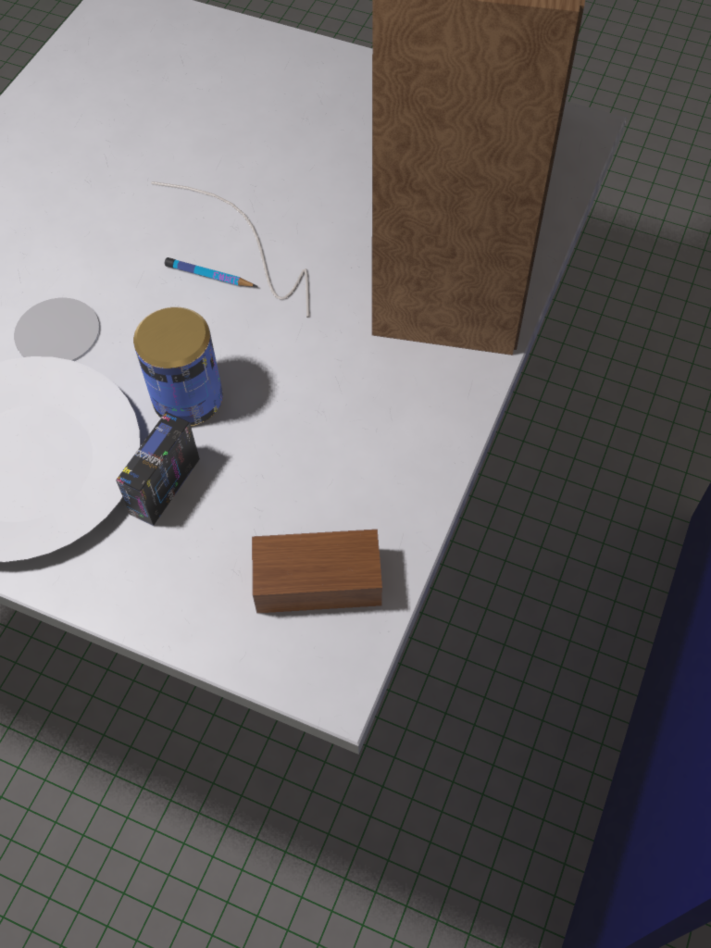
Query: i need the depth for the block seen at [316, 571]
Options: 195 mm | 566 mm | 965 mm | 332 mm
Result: 965 mm
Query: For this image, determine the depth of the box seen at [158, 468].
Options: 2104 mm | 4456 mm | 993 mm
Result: 993 mm
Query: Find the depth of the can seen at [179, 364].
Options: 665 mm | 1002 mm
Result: 1002 mm
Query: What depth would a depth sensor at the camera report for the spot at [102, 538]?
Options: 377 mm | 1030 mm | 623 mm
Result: 1030 mm
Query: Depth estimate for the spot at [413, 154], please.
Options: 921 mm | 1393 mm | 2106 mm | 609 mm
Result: 921 mm
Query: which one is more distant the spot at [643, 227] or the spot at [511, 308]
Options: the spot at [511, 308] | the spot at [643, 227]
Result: the spot at [643, 227]
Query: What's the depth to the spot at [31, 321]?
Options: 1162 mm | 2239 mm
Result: 1162 mm
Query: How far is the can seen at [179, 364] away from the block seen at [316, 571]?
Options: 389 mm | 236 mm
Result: 236 mm
